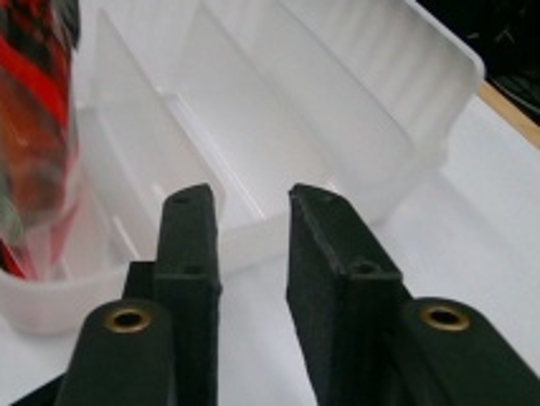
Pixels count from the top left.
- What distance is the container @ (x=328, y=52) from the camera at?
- About 29.1 cm from the camera.
